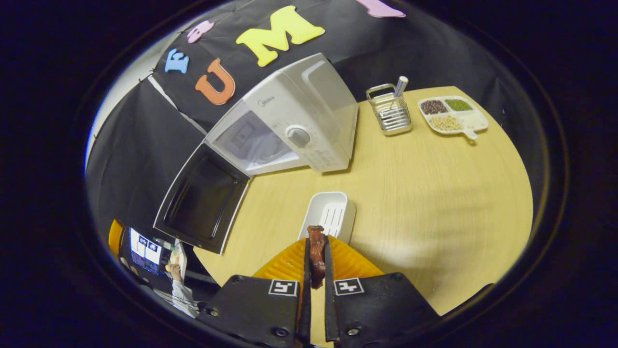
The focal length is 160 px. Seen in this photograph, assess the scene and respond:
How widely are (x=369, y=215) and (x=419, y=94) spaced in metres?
0.48

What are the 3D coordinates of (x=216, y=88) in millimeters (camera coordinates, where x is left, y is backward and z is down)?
(541, -601, -576)

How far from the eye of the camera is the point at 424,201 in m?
0.20

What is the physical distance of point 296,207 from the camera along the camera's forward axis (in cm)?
34.2

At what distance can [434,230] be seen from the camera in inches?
6.37

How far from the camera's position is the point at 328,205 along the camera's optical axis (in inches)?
10.84

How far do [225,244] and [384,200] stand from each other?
0.47 m

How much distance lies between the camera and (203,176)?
388 millimetres

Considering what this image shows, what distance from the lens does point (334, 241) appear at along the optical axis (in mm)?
130

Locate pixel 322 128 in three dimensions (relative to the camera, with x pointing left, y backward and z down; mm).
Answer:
(-17, -232, -89)

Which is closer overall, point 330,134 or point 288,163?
point 330,134

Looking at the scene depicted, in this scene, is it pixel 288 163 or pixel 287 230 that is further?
pixel 288 163

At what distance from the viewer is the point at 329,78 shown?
278 mm

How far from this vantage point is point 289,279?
0.238ft

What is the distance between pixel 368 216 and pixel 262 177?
38.8 centimetres

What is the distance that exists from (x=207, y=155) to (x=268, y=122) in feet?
1.02

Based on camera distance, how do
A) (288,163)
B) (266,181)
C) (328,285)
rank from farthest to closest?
(266,181), (288,163), (328,285)

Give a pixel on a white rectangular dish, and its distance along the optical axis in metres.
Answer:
(329,212), 0.266 metres
